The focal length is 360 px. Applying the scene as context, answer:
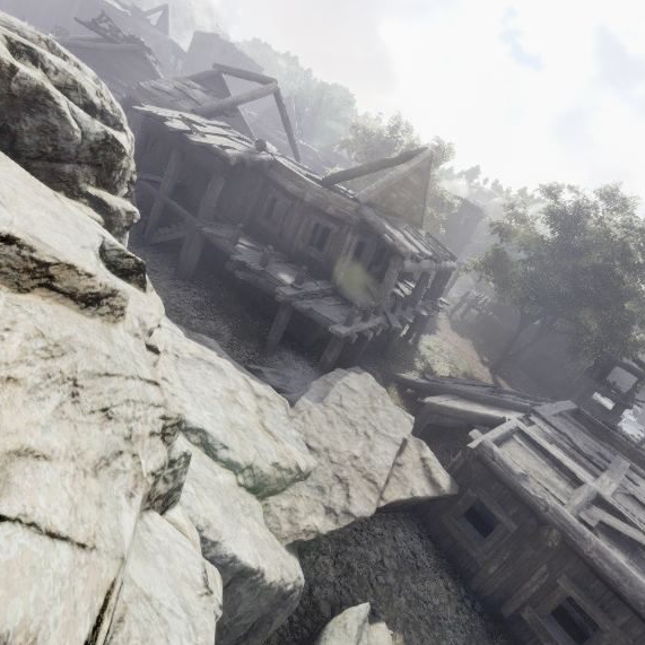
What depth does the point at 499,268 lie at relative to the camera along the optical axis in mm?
21272

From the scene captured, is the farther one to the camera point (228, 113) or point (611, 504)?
point (228, 113)

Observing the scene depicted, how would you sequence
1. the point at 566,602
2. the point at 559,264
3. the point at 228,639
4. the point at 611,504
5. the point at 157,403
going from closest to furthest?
the point at 157,403
the point at 228,639
the point at 611,504
the point at 566,602
the point at 559,264

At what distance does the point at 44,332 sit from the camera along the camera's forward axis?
2.08m

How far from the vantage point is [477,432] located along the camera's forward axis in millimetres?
9666

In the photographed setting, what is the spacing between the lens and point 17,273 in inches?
82.8

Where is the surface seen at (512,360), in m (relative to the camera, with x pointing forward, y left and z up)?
(30.49, -16.27, -3.27)

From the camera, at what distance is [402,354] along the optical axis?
1933 centimetres

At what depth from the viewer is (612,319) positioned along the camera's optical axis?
2003 cm

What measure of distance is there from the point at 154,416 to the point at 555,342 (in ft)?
111

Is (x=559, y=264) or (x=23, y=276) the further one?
(x=559, y=264)

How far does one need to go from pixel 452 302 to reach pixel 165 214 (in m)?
31.2

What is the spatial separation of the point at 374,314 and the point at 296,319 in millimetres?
3356

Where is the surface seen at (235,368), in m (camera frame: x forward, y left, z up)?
(8.68, 2.06, -1.10)

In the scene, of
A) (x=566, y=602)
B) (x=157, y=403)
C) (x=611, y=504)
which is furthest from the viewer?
(x=566, y=602)

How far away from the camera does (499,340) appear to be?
31.9 metres

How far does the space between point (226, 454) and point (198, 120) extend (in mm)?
14232

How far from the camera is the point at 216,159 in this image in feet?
42.9

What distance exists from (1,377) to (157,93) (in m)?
20.6

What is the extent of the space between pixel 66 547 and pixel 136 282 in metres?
3.32

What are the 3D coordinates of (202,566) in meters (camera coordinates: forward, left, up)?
(2.42, 0.79, -1.62)

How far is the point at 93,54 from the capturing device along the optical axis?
2290 cm

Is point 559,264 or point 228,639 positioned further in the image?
point 559,264
